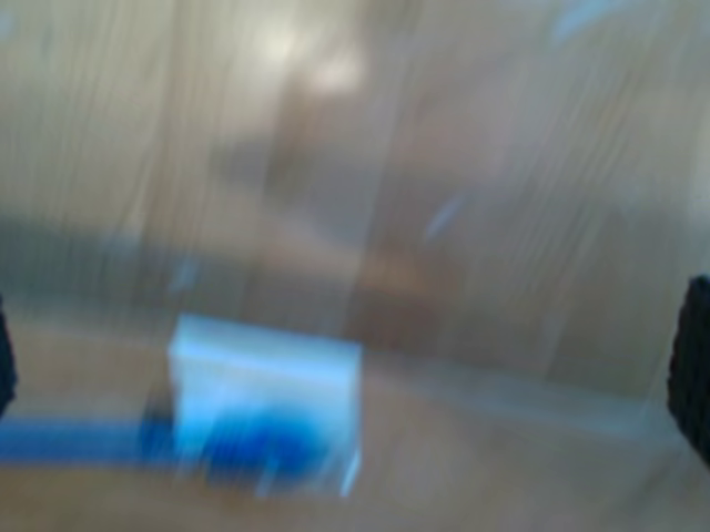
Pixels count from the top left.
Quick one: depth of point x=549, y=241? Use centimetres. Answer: 27.0 cm.
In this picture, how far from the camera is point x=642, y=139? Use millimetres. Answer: 259 mm.
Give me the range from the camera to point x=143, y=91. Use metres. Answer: 0.258 m.
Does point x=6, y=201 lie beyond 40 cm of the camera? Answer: No.
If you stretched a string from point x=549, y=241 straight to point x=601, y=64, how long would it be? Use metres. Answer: 0.069 m.
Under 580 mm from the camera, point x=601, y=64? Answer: Yes.
